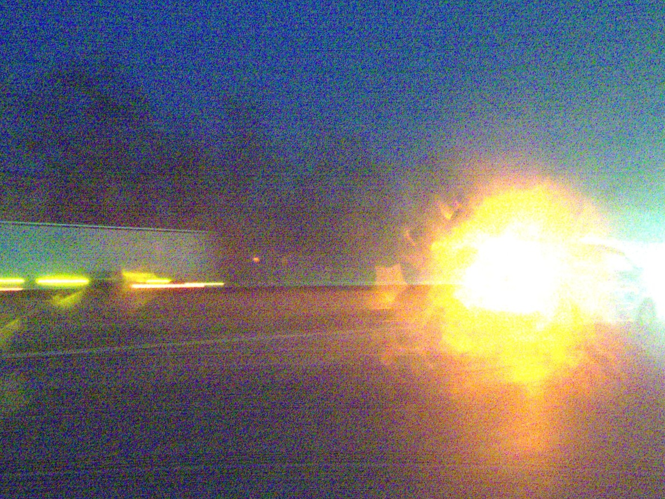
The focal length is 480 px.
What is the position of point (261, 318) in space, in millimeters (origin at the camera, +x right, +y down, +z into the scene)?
(-1473, 1377, 9964)

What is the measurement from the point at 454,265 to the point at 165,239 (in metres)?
23.5

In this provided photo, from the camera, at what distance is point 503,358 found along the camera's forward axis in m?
7.14

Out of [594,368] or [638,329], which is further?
[638,329]

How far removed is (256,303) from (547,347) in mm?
5726

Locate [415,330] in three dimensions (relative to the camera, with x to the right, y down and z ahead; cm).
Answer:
(170, 158, 962)

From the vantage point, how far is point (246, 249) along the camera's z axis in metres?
50.2

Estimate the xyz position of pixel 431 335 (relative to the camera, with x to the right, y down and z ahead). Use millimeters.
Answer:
(1810, 1511, 8594)

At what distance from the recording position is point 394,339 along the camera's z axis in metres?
8.87

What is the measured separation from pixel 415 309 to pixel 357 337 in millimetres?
1385

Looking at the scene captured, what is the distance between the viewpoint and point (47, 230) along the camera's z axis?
26.0m

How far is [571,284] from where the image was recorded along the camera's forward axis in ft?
31.9

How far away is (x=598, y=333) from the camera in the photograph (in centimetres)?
994

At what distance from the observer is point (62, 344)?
26.1 ft

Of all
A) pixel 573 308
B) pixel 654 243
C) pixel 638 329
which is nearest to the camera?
pixel 573 308

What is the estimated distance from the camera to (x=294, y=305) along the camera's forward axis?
34.3 feet

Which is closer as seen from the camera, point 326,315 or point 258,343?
point 258,343

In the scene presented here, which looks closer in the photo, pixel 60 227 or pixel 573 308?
pixel 573 308

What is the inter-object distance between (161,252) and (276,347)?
22.8 m

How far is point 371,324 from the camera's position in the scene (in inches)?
407

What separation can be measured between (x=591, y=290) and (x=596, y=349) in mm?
2466

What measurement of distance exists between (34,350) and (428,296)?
666cm

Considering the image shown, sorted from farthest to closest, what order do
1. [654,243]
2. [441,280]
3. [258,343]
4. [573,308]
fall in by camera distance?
1. [654,243]
2. [573,308]
3. [441,280]
4. [258,343]
